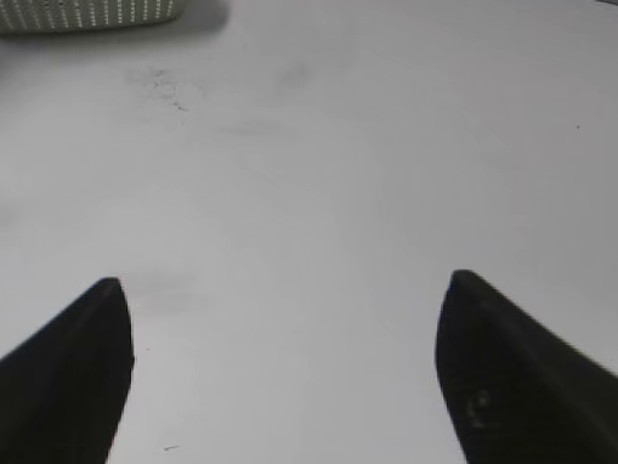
nearer to lens (pixel 236,143 / pixel 221,332): pixel 221,332
farther target (pixel 378,355, pixel 472,215): pixel 472,215
depth to pixel 396,245 (millimeters): 402
pixel 200,315 to pixel 525,350 depth separation (millimeters): 264
